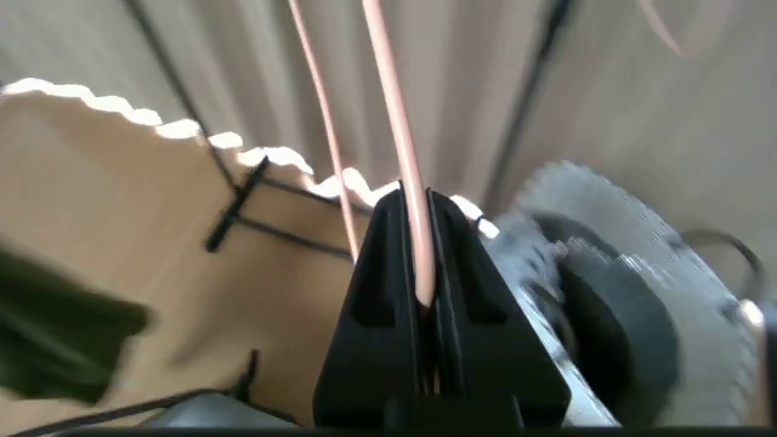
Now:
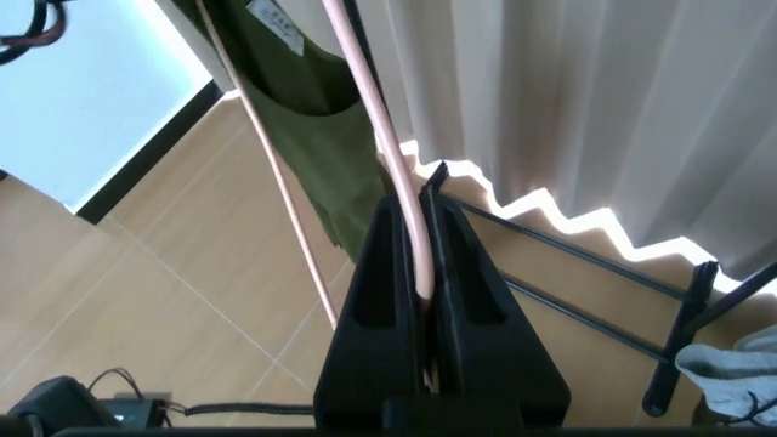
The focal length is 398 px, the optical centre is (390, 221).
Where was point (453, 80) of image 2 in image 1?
[255, 68]
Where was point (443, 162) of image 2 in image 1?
[263, 149]
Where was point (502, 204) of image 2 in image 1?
[316, 183]
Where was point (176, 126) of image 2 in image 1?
out of view
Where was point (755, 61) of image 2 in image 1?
[452, 47]
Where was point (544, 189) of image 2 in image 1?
[352, 167]
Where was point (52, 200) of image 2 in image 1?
out of view
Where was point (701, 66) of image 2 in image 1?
[425, 51]
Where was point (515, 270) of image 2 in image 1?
[334, 238]
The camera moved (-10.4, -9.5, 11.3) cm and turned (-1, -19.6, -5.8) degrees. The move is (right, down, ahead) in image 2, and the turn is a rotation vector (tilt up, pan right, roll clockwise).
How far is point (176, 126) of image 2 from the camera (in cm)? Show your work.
Same point in image 1: out of view, so can't triangulate
Depth by eye ≈ 177.8 cm
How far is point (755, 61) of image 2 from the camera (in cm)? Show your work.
Same point in image 1: (452, 47)
Lens distortion: small
Corrected for the turn = (452, 47) rotated by (1, 19.6, 5.8) degrees = (628, 30)
Disparity in x = 628 - 755 = -127 px
Pixels from centre = 628 - 390 = 238 px
Depth = (focal length * move right - pixels from centre * move ahead) / disparity = (398 * (-10.4) - 238 * 11.3) / (-127) = (-4139.2 - 2689.4) / (-127) = -6828.6 / (-127) = 53.8 cm
